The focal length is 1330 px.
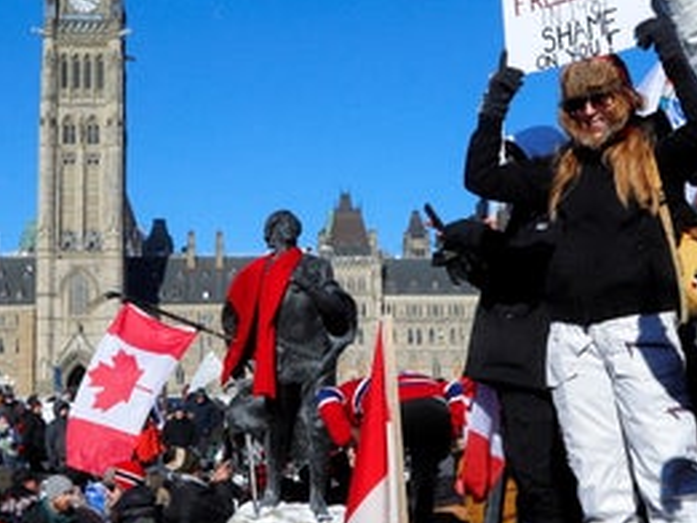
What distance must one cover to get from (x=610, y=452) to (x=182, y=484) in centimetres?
474

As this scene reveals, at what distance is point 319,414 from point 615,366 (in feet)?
15.3

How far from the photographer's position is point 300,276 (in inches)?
330

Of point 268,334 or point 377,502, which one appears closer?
point 377,502

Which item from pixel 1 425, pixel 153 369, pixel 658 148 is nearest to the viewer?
pixel 658 148

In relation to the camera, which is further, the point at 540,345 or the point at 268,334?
the point at 268,334

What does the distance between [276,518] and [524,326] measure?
10.9 feet

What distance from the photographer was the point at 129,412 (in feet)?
36.3

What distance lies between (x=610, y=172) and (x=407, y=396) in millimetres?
3881

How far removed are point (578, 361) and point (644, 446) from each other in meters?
0.35

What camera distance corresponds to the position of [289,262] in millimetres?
8361

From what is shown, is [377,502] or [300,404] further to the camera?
[300,404]

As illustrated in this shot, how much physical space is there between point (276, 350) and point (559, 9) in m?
3.22

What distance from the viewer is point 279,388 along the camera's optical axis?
27.8 ft

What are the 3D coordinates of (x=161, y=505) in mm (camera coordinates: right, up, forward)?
(-1243, -1623, 8825)

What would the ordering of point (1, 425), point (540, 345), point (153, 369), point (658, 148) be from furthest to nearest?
point (1, 425), point (153, 369), point (540, 345), point (658, 148)

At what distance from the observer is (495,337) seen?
5.45 m

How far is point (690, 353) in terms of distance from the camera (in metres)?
4.75

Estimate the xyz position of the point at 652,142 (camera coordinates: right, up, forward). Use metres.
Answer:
(0.98, 0.38, 4.31)

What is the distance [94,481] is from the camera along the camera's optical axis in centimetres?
1412

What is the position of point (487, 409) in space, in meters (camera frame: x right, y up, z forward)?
(0.66, -0.71, 6.41)

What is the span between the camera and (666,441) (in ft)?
12.8

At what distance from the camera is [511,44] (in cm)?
616
